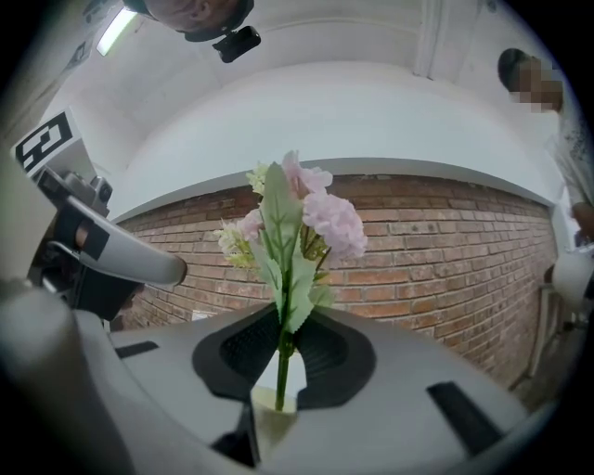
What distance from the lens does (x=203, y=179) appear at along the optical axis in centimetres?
54.3

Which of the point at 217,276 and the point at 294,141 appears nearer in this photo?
the point at 294,141

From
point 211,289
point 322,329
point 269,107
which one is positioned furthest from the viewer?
point 269,107

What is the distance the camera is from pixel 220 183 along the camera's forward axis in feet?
1.88

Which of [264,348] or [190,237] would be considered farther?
[190,237]

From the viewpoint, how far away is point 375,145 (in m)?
0.41

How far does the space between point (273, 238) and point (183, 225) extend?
862 mm

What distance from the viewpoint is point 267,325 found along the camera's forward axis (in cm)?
8.3

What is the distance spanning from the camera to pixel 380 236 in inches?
18.32

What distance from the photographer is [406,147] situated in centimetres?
38.8

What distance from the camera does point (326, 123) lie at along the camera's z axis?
48.6cm

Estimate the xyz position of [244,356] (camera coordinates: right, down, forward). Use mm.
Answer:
(-27, 69, 64)

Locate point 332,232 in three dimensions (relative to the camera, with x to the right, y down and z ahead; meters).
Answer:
(0.026, -0.003, 0.089)

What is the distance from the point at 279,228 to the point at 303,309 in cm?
5.6

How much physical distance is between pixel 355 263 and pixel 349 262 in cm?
2.1

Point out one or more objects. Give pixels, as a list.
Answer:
- green stem (280,372)

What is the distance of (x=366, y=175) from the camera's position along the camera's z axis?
1.759 feet

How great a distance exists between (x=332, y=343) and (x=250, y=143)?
0.69 metres
